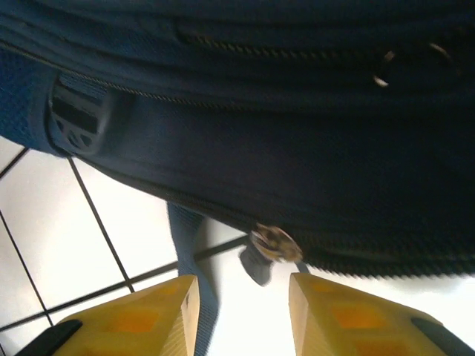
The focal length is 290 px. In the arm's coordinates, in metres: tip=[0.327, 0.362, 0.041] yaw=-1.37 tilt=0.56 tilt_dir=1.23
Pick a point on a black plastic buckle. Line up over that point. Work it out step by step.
Black plastic buckle: at (84, 119)
Where the gripper would land: (272, 259)
Error right in the picture ≈ -0.059 m
Error up in the picture ≈ 0.055 m
Picture right, in the arm's axes = (cos(yaw), sin(yaw)) = (cos(-1.37), sin(-1.37)) = (0.199, -0.980)
Picture up, in the arm's axes = (-sin(yaw), cos(yaw)) = (0.980, 0.199)
Move = error right × picture right + error up × picture up = -0.059 × (0.199, -0.980) + 0.055 × (0.980, 0.199) = (0.042, 0.069) m
New position = tip + move = (0.327, 0.362) + (0.042, 0.069) = (0.369, 0.431) m
Distance to move = √(0.042² + 0.069²) = 0.081 m
Lined up to begin with (within 0.02 m)? 0.081 ≥ 0.02, so no
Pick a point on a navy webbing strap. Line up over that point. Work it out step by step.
Navy webbing strap: at (185, 222)
Where the gripper would land: (272, 259)
Error right in the picture ≈ -0.040 m
Error up in the picture ≈ 0.010 m
Picture right, in the arm's axes = (cos(yaw), sin(yaw)) = (cos(-1.37), sin(-1.37)) = (0.199, -0.980)
Picture up, in the arm's axes = (-sin(yaw), cos(yaw)) = (0.980, 0.199)
Move = error right × picture right + error up × picture up = -0.040 × (0.199, -0.980) + 0.010 × (0.980, 0.199) = (0.002, 0.041) m
New position = tip + move = (0.327, 0.362) + (0.002, 0.041) = (0.329, 0.403) m
Distance to move = √(0.002² + 0.041²) = 0.041 m
Lined up to begin with (within 0.02 m)? 0.041 ≥ 0.02, so no
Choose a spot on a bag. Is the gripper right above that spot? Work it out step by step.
Bag: at (307, 124)
Where the gripper would land: (272, 259)
Error right in the picture ≈ 0.019 m
Error up in the picture ≈ 0.051 m
Picture right, in the arm's axes = (cos(yaw), sin(yaw)) = (cos(-1.37), sin(-1.37)) = (0.199, -0.980)
Picture up, in the arm's axes = (-sin(yaw), cos(yaw)) = (0.980, 0.199)
Move = error right × picture right + error up × picture up = 0.019 × (0.199, -0.980) + 0.051 × (0.980, 0.199) = (0.054, -0.008) m
New position = tip + move = (0.327, 0.362) + (0.054, -0.008) = (0.381, 0.354) m
Distance to move = √(0.054² + (-0.008)²) = 0.055 m
Lined up (within 0.02 m)? 0.055 ≥ 0.02, so no
